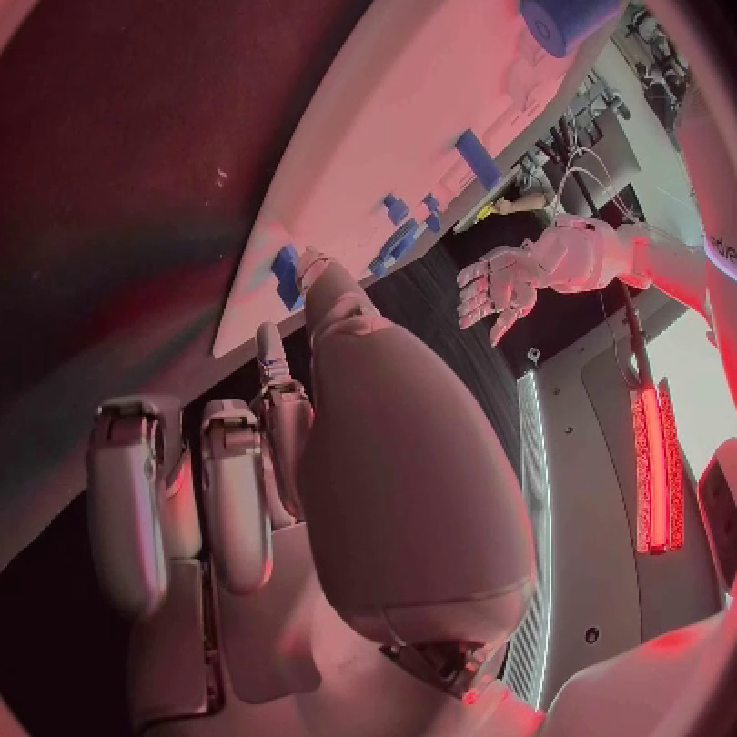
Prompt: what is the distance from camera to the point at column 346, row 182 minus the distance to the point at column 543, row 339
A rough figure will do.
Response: -2289 mm.

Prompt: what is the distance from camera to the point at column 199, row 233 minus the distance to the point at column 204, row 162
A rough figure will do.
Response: 21 mm.

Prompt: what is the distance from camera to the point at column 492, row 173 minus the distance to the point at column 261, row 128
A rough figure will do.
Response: 78 mm.

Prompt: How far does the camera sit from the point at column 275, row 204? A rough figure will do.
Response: 95 mm.

